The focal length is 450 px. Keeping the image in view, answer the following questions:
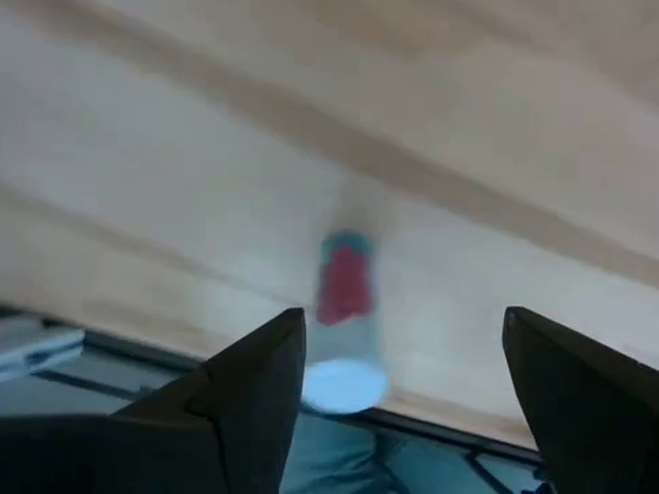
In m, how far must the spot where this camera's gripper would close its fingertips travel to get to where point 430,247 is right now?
0.070

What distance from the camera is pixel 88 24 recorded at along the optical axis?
133 millimetres

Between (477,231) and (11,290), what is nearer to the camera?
(477,231)

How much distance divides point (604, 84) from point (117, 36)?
147 mm

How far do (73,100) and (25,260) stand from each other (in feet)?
0.267

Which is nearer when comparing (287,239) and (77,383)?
(287,239)

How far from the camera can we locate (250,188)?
0.163m

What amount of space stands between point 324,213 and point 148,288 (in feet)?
0.287

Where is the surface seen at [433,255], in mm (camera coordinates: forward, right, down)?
(175, 41, 4)

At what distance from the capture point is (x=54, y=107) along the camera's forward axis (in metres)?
0.150

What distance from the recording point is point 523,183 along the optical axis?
6.01 inches

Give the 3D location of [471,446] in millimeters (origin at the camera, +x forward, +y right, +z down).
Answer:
(256, 85, 119)

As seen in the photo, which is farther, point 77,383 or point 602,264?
point 77,383

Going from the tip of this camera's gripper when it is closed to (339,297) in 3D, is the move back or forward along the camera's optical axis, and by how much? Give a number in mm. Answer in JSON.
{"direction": "forward", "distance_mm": 45}

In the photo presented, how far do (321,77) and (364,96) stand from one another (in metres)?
0.014

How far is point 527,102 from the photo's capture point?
0.444 ft

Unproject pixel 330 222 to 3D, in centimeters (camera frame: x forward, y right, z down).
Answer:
(16.9, 0.1, -0.9)

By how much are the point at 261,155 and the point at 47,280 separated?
0.117m

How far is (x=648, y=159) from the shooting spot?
14.4 centimetres

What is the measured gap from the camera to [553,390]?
0.080m

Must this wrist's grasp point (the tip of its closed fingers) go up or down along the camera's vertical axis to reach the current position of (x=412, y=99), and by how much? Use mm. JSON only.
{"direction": "up", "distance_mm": 67}

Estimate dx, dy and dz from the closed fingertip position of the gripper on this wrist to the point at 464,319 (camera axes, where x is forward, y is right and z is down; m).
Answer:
(0.087, 0.042, 0.012)

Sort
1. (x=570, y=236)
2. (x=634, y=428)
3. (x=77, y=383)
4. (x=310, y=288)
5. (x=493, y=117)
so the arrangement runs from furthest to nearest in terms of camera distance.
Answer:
(x=77, y=383) > (x=310, y=288) > (x=570, y=236) > (x=493, y=117) > (x=634, y=428)

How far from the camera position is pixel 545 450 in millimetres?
84

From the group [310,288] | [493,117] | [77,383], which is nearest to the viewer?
[493,117]

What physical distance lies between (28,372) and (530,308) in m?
0.235

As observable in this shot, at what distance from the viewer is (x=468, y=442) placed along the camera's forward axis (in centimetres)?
25.6
